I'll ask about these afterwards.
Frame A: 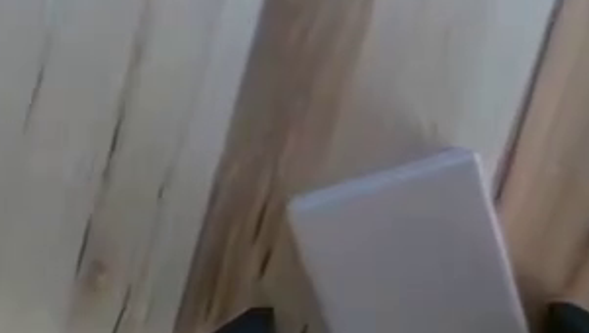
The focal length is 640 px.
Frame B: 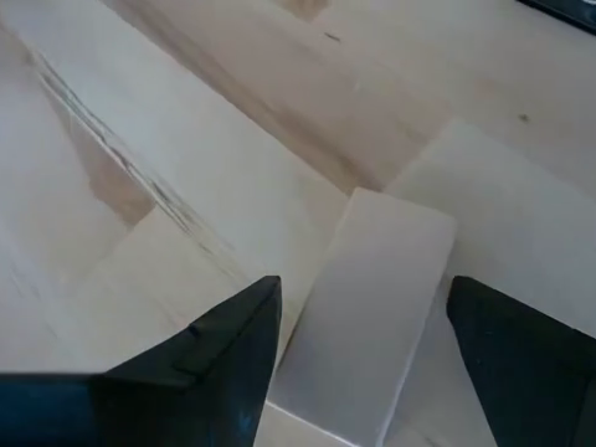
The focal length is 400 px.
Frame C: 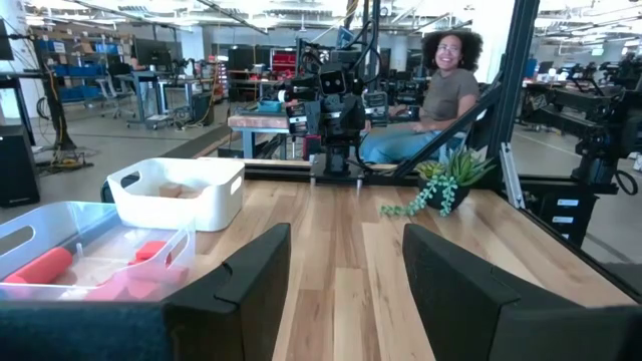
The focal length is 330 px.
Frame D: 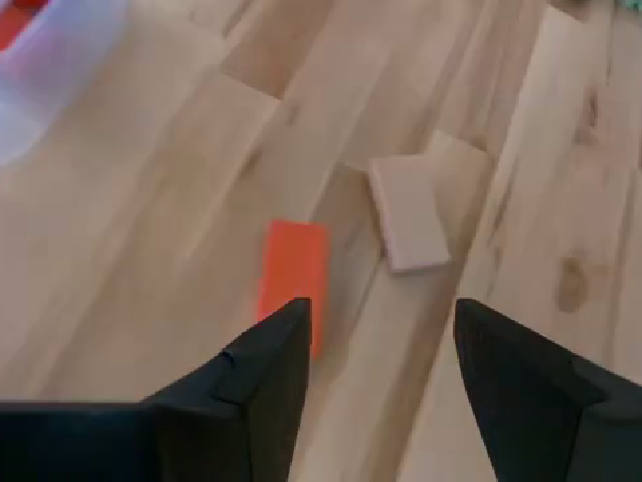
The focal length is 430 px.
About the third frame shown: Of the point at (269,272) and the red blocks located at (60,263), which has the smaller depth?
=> I'd say the point at (269,272).
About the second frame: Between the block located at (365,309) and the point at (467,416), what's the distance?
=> About 0.035 metres.
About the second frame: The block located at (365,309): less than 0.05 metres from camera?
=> no
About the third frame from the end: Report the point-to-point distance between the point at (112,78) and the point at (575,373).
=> It comes to 0.171 metres.
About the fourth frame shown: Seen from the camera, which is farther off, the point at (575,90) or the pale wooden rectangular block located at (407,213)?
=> Looks like the point at (575,90).
